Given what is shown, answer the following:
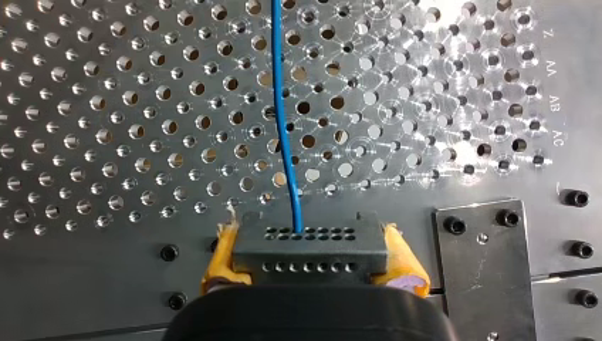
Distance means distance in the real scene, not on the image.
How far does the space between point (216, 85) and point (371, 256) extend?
0.17 m

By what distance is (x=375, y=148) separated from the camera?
25.1 centimetres

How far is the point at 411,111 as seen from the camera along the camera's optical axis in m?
0.25

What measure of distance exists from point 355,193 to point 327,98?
5.8 cm

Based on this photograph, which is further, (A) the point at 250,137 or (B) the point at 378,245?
(A) the point at 250,137

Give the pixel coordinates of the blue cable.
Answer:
(281,128)

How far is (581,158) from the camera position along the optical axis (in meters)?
0.25

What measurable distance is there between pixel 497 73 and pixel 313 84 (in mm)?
105

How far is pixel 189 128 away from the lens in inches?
9.96

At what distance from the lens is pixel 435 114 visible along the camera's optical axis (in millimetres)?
248

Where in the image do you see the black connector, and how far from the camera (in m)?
(308, 249), 0.111 m

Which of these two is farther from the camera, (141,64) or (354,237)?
(141,64)

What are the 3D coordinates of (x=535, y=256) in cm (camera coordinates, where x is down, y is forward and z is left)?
(4.4, 25.3, -13.8)

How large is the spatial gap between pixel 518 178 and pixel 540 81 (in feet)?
0.18

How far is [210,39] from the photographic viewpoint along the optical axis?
248 mm

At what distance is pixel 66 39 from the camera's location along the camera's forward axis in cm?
25.1

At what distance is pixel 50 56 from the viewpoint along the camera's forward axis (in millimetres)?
252

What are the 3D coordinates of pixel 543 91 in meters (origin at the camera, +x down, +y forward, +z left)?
(-0.052, 0.245, -0.137)
